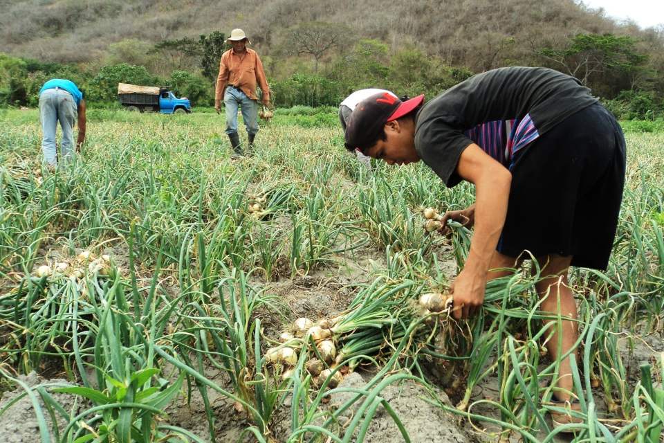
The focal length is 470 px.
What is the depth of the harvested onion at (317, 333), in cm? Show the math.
Edges: (308, 333), (331, 333)
True size ≈ 8.2 cm
Size in pixels = 331 − 308 = 23 px
Depth = focal length × true size ÷ size in pixels = 470 × 8.2 ÷ 23 = 167.6 cm
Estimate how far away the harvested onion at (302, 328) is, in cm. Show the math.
Edges: (294, 334), (310, 319)
True size ≈ 8.1 cm
Size in pixels = √((310 − 294)² + (334 − 319)²) = 22 px
Depth = focal length × true size ÷ size in pixels = 470 × 8.1 ÷ 22 = 173.0 cm
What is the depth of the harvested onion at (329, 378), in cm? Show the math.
Edges: (319, 378), (343, 378)
True size ≈ 8.1 cm
Size in pixels = 343 − 319 = 24 px
Depth = focal length × true size ÷ size in pixels = 470 × 8.1 ÷ 24 = 158.6 cm
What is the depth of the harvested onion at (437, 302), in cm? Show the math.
Edges: (417, 301), (452, 301)
True size ≈ 10.7 cm
Size in pixels = 452 − 417 = 35 px
Depth = focal length × true size ÷ size in pixels = 470 × 10.7 ÷ 35 = 143.7 cm
